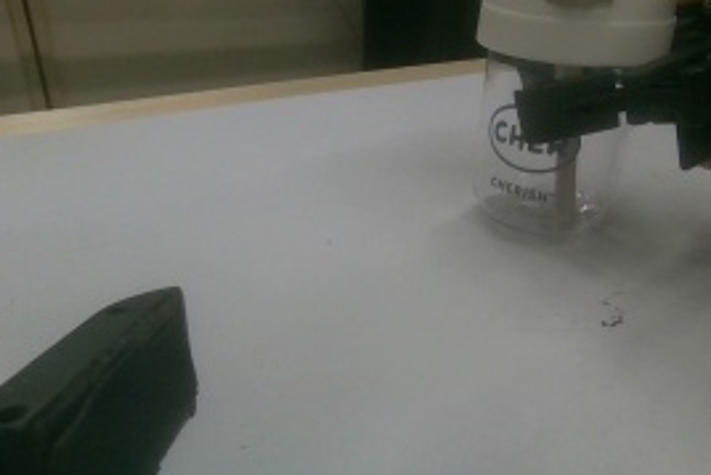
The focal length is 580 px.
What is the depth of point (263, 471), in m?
0.162
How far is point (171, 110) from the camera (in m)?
0.462
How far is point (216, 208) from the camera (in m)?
0.284
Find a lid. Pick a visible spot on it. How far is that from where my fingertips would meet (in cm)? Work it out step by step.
Where the fingertips would meet: at (447, 306), depth ≈ 11.2 cm
Lid: at (566, 17), depth ≈ 22.1 cm
Forward = object depth - fingertip depth = 22.1 - 11.2 = 10.9 cm
Right of the fingertips ≈ 5.7 cm
Down from the fingertips ≈ -10.5 cm
Straight-line distance = √(forward² + right² + down²) = √(10.9² + 5.7² + (-10.5)²) = 16.2 cm
